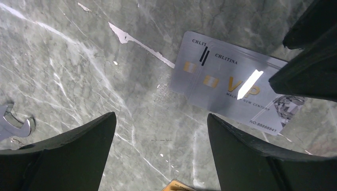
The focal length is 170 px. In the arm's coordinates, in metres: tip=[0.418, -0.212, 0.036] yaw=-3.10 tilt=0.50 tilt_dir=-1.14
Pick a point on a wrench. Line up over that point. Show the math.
Wrench: at (12, 124)
Spot straight below the gripper: (166, 105)
Offset right in the picture: about -0.201 m
Offset up in the picture: about -0.046 m
Picture right, in the arm's axes = (cos(yaw), sin(yaw)) = (cos(-3.10), sin(-3.10)) = (-0.999, -0.042)
Picture up, in the arm's axes = (-sin(yaw), cos(yaw)) = (0.042, -0.999)
Move = offset right * picture right + offset up * picture up = -0.201 * (-0.999, -0.042) + (-0.046) * (0.042, -0.999) = (0.199, 0.054) m
New position = tip + move = (0.418, -0.212) + (0.199, 0.054) = (0.617, -0.158) m
Distance to move = sqrt(0.199^2 + 0.054^2) = 0.206 m
Lined up to begin with (within 0.02 m)? 0.206 >= 0.02, so no
